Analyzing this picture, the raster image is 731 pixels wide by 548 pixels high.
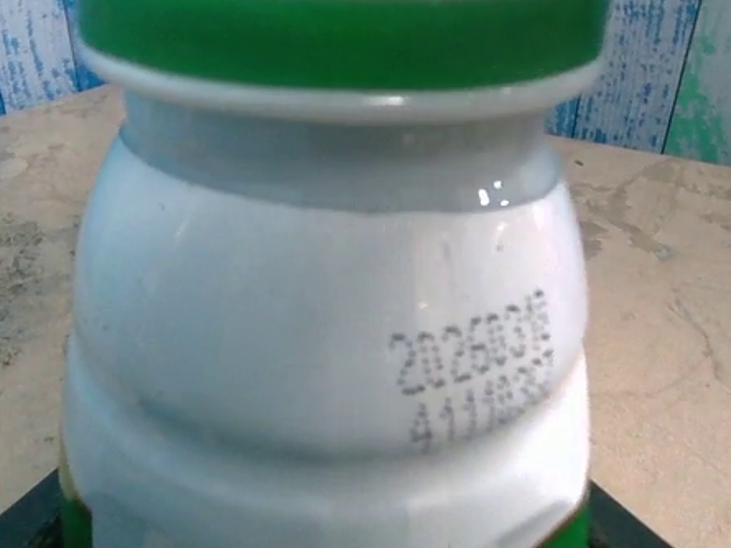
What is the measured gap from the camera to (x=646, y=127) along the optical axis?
0.610 m

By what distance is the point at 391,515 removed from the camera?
0.175 ft

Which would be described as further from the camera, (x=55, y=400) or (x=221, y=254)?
(x=55, y=400)

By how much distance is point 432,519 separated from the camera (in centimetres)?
5.5

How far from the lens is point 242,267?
0.050 meters

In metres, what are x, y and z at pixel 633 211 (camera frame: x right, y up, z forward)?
(0.183, 0.044, 0.457)

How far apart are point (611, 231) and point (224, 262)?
0.415m

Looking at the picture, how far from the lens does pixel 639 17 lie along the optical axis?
0.568m

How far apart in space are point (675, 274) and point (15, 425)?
35.3 centimetres

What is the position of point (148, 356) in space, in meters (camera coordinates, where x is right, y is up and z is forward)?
(-0.018, -0.007, 0.051)

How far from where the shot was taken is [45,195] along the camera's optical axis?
440 mm

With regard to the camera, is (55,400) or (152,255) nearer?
(152,255)

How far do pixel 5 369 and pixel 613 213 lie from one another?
0.384 meters

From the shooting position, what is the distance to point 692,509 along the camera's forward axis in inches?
9.58

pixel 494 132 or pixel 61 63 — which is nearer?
pixel 494 132

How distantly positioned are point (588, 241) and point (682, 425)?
0.525 ft

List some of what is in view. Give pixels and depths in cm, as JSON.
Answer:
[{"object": "bottle", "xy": [323, 331], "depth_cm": 5.0}]

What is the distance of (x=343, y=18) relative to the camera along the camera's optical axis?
4.5 cm
